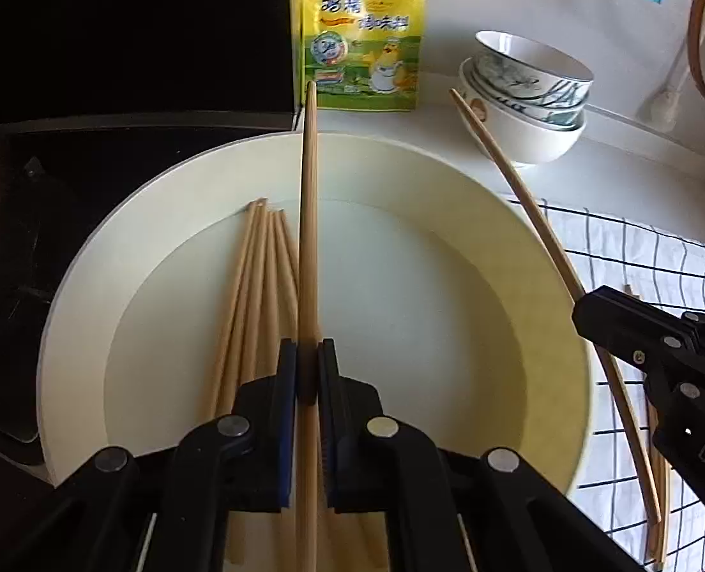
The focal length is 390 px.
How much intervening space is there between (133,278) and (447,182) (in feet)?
0.706

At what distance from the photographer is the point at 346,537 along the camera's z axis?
17.3cm

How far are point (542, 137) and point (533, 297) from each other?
161 mm

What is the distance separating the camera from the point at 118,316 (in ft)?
0.714

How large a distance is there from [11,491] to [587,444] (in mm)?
352

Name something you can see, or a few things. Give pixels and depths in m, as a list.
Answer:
- wide white basin (76, 283): 0.176 m
- yellow seasoning pouch (363, 34): 0.332 m
- wooden chopstick (307, 220): 0.155 m

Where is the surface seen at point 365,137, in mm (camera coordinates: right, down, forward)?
(10, -96, 242)

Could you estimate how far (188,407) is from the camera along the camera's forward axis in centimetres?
19.9

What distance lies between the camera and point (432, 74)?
37.8 centimetres

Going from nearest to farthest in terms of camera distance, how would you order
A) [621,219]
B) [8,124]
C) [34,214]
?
[34,214] < [621,219] < [8,124]

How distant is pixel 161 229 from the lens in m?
0.231

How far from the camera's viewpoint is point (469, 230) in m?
0.254

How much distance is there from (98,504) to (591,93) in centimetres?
54.8

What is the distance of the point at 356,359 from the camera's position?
8.88 inches

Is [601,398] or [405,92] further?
[405,92]

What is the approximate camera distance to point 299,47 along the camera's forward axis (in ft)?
1.059

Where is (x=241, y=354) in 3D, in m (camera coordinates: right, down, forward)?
(-0.063, 0.040, 0.216)

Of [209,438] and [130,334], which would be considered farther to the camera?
[130,334]
